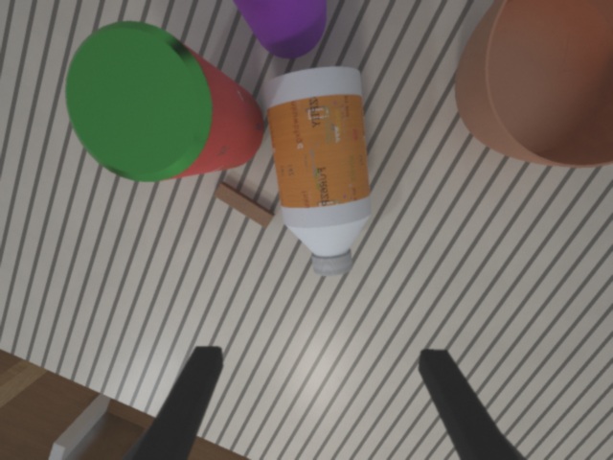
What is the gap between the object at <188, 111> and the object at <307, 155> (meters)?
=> 0.009
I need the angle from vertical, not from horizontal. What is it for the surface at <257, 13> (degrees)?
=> 0
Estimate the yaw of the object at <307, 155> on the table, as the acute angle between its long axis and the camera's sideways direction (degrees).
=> 83
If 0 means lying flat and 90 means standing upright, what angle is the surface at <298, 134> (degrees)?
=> 19
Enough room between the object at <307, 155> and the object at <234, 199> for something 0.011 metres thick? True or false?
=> True.
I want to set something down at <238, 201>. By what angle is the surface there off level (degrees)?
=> 1
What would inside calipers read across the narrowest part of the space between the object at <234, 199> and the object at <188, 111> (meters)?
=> 0.011
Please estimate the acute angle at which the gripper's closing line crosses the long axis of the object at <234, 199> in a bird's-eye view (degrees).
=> 32
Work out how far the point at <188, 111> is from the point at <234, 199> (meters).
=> 0.127
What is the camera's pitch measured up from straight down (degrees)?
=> 15
